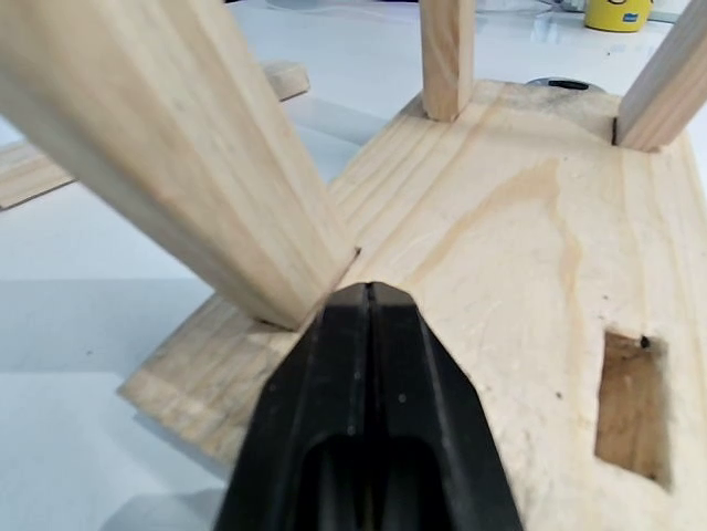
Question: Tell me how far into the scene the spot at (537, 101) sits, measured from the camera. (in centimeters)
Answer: 19.1

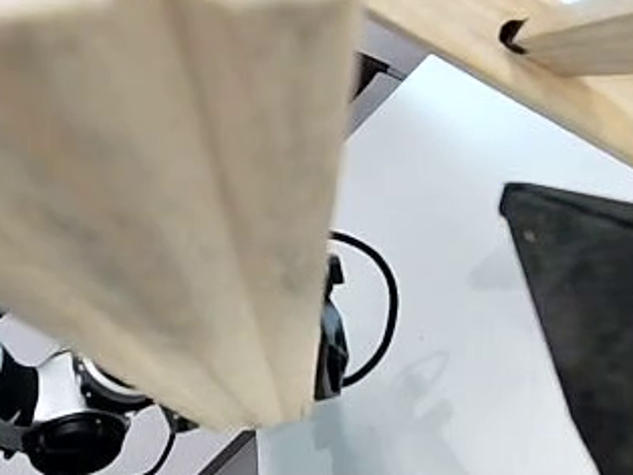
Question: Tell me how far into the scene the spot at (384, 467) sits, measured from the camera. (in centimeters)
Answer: 36.8

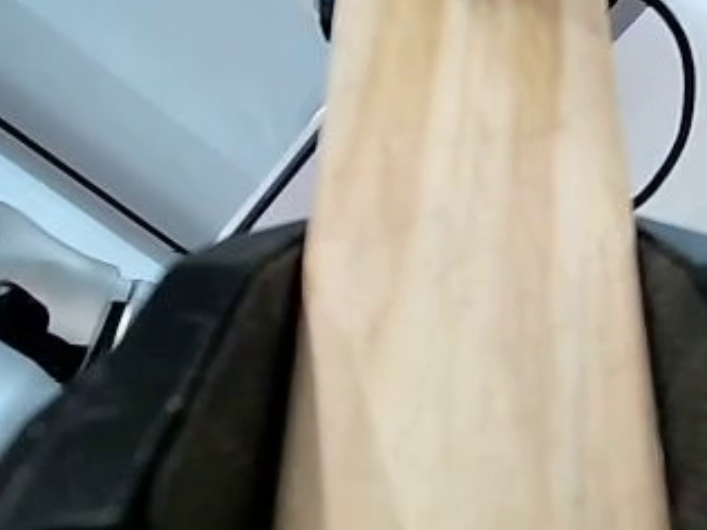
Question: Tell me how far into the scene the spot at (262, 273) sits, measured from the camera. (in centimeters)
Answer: 7.5

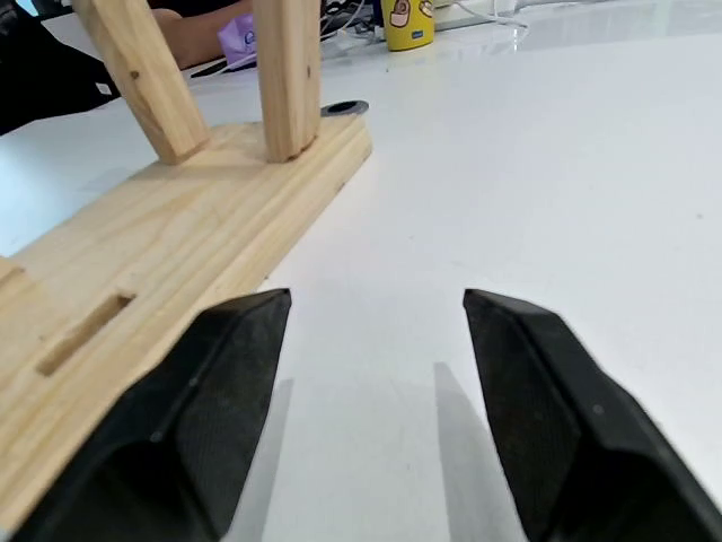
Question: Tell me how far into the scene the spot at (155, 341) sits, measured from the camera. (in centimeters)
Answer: 11.8

